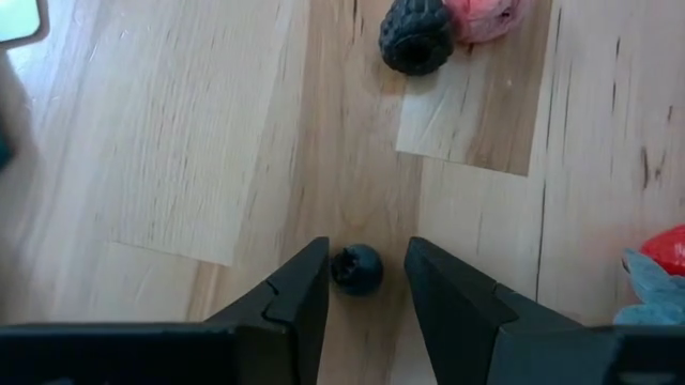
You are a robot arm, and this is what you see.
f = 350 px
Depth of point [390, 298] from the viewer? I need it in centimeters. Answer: Somewhere near 10.8 centimeters.
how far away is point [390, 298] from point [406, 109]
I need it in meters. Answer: Roughly 0.060 meters in a straight line.
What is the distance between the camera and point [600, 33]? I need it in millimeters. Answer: Maybe 108 millimeters.
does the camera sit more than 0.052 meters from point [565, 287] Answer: yes
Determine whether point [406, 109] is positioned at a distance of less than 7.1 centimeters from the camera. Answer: no
